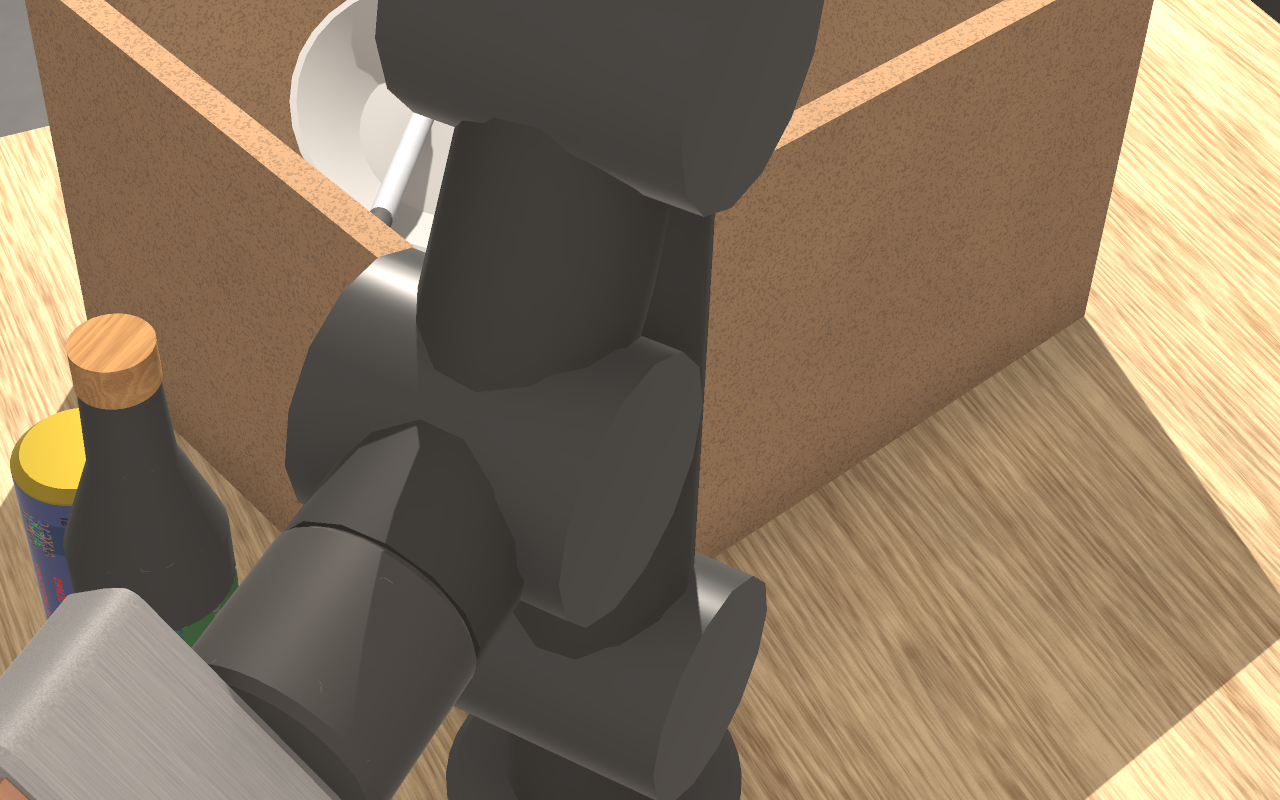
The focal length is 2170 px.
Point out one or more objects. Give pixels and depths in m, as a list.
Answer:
- pen (401, 168): 0.936 m

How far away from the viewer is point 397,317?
0.641m

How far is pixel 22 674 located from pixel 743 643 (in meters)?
0.317

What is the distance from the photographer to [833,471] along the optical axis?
1.016 metres

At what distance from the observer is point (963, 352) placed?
1.042m

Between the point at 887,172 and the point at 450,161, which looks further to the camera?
the point at 887,172

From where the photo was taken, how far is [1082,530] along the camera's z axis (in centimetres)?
100.1

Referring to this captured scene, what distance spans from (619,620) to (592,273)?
170 millimetres

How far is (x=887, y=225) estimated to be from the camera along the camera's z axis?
92.9cm

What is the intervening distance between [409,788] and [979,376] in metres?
0.361

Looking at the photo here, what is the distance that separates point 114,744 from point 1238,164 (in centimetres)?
84.0

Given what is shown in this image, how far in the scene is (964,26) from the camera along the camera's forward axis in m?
0.907

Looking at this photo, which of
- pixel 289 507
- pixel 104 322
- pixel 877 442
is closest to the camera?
pixel 104 322

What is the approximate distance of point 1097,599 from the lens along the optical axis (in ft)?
3.182

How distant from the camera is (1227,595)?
97.4cm

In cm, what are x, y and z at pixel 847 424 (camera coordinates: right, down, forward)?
(9.6, 1.1, 100.1)

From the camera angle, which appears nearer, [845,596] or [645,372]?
[645,372]

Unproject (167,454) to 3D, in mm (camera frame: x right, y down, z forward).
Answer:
(-166, 19, 760)
